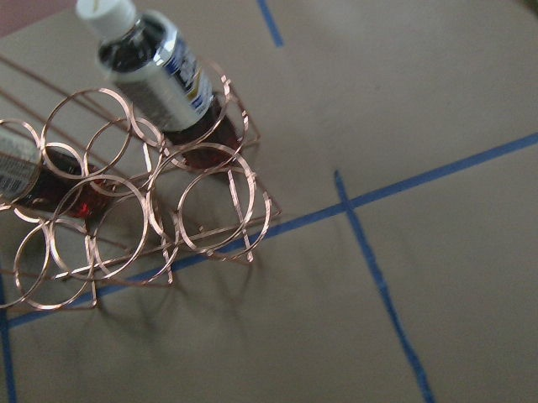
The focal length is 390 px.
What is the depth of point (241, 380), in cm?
36.5
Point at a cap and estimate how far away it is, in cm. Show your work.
Position in the image: (109, 18)
Edges: (82, 20), (135, 20)
Size in the image = 135 − 82 = 53 px
Real size ≈ 3.0 cm
Distance from the camera = focal length × real size / size in the image = 390 × 3.0 / 53 = 22.1 cm
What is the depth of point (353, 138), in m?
0.402
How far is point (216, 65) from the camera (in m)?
0.454
